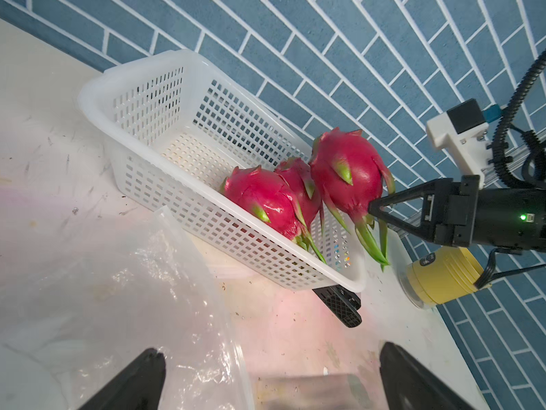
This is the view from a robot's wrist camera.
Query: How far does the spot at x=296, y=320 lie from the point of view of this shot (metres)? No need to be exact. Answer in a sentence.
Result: Relative to the camera, the spot at x=296, y=320 sits at a depth of 0.32 m.
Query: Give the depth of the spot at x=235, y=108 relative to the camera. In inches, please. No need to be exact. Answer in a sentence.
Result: Measured from the camera, the spot at x=235, y=108 is 16 in away.
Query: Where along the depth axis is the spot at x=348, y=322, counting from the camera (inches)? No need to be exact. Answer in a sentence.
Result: The z-distance from the camera to the spot at x=348, y=322 is 14 in.
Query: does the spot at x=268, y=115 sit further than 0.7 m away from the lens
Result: No
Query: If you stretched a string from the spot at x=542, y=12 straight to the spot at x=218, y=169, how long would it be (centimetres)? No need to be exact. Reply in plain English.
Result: Straight-line distance, the spot at x=542, y=12 to the spot at x=218, y=169: 62 cm.
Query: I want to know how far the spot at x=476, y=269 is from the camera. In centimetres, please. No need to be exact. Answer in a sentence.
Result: The estimated depth of the spot at x=476, y=269 from the camera is 54 cm.
